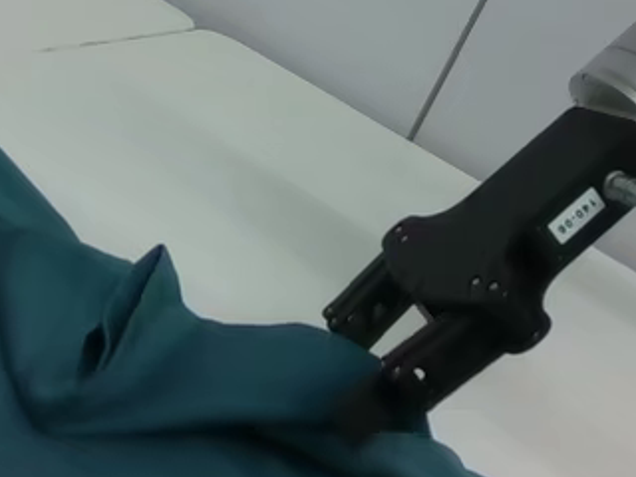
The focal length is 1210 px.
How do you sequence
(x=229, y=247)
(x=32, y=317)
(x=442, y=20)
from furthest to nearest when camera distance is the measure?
1. (x=442, y=20)
2. (x=229, y=247)
3. (x=32, y=317)

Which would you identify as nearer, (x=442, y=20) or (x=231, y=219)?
(x=231, y=219)

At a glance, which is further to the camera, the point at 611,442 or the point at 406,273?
the point at 611,442

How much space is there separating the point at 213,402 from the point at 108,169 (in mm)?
212

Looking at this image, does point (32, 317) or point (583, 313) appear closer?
point (32, 317)

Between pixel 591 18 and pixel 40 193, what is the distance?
459 millimetres

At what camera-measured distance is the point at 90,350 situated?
1.484ft

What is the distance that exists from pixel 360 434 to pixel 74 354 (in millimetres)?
112

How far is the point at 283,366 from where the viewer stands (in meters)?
0.471

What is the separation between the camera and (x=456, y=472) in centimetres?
48.0

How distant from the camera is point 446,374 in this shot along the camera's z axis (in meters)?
0.460

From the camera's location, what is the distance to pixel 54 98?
68.3cm

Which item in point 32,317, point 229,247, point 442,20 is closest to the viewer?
point 32,317

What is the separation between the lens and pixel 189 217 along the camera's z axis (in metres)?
0.623

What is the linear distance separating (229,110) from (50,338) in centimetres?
36.8

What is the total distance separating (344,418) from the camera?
1.528ft

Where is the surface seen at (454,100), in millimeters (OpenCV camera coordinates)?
(101, -103, 905)

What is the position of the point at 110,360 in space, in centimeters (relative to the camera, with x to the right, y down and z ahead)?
(-7.6, 4.5, 44.6)

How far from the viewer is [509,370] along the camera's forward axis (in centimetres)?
63.8

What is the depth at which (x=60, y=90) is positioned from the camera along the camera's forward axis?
695mm

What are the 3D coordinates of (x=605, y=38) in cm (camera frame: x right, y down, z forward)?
(19.7, -13.9, 85.4)

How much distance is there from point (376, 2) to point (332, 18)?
37mm

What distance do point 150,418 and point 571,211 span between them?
17.6 centimetres
